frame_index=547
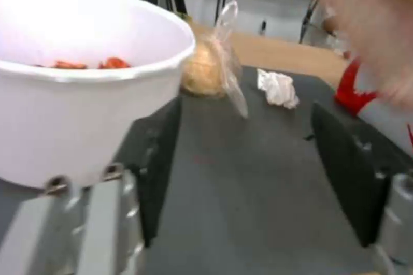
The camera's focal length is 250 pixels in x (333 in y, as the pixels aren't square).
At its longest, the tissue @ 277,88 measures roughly 0.065 metres.
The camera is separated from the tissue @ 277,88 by 0.422 metres.
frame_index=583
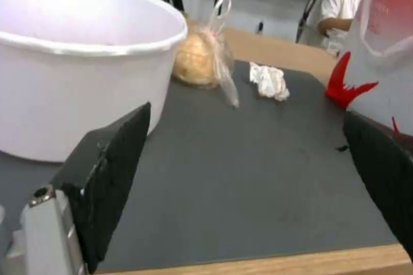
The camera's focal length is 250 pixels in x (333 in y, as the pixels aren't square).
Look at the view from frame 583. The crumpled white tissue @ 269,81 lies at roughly 0.440 metres from the camera.
